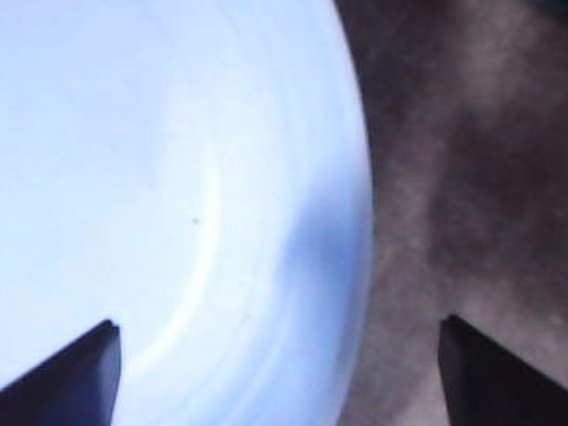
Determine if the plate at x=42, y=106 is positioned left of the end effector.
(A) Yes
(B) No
(A) Yes
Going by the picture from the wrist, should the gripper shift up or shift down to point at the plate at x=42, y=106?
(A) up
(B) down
(A) up
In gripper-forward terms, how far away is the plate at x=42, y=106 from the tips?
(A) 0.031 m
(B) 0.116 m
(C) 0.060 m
(C) 0.060 m
